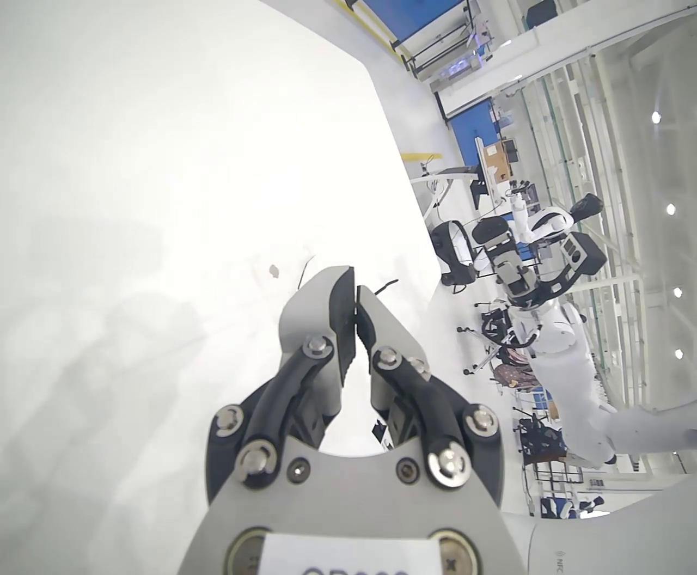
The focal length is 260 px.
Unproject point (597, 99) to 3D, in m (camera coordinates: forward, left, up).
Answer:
(4.046, -4.180, 3.265)

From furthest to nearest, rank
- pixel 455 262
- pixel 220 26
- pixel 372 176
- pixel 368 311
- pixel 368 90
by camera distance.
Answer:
pixel 455 262, pixel 368 90, pixel 372 176, pixel 220 26, pixel 368 311

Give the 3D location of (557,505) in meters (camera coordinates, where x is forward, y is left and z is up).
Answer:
(4.380, -3.733, -4.037)

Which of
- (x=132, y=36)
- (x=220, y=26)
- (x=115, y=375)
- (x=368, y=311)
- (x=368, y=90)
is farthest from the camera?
(x=368, y=90)

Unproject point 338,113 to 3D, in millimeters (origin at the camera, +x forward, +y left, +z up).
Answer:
(464, 31, 317)

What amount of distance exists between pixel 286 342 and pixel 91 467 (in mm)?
145

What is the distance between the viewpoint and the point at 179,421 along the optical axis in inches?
6.71

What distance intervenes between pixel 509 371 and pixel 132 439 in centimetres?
336.6

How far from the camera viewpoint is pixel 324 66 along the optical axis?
1.494 ft

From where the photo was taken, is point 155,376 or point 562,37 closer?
point 155,376

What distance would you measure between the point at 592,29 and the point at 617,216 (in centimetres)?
317.6

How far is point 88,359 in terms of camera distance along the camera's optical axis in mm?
139

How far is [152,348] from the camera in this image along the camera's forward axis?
0.550 ft

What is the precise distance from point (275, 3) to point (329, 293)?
7.945 ft

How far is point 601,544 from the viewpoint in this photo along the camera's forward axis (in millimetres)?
273

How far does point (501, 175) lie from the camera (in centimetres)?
232.9

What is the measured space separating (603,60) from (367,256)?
245.39 inches

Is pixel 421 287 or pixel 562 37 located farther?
pixel 562 37

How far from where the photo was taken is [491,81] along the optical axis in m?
4.63

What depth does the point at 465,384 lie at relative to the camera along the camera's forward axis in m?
2.87

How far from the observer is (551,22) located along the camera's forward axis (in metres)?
3.54

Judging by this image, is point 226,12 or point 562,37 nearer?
point 226,12

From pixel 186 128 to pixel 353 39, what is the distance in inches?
128.88
